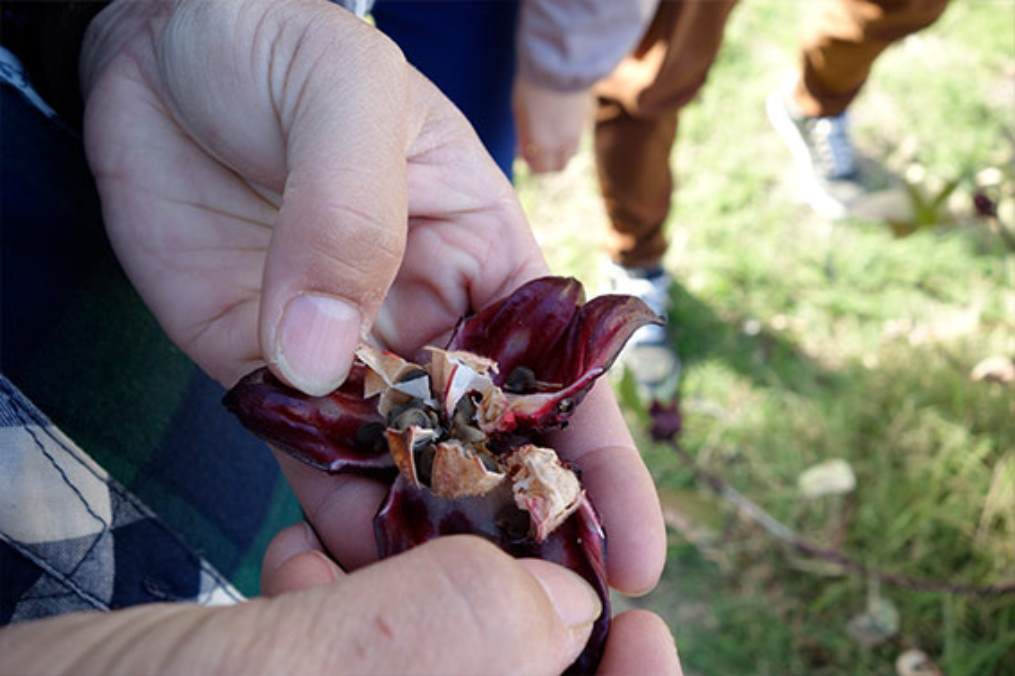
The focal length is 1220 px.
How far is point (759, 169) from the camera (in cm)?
179.3
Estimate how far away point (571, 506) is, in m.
0.68
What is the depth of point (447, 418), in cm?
73.9
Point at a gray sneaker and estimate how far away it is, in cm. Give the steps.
Location: (651, 338)
Edge pixels: (635, 268), (660, 398)
Apparent size = √((660 - 635)² + (398 - 268)²) = 132 px
Physical size ≈ 17.0 cm
Depth = focal length × physical size / apparent size = 1220 × 17.0 / 132 = 157.1 cm
